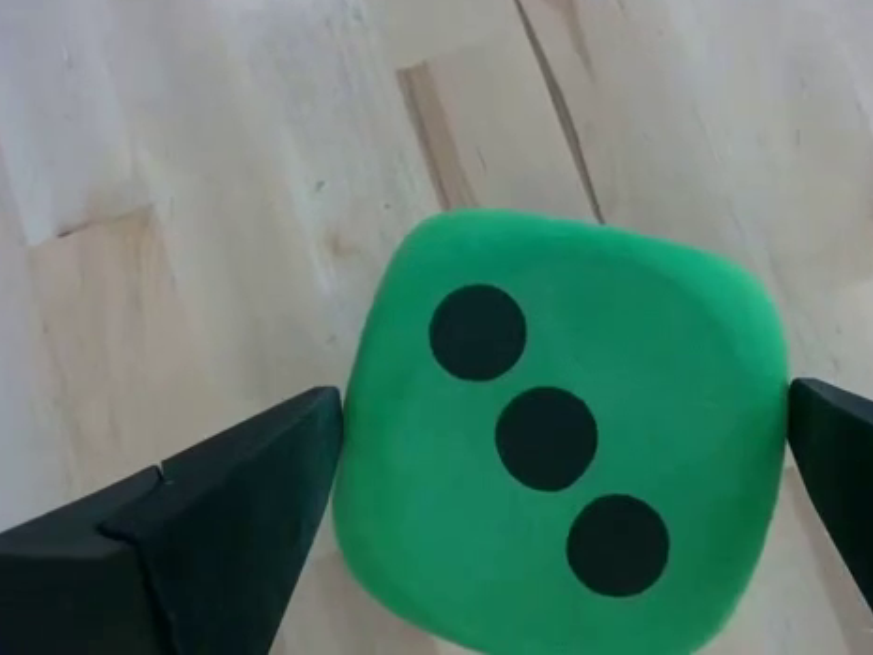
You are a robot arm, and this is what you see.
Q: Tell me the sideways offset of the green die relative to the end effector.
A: left: 0.3 cm
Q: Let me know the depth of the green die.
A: 10.5 cm
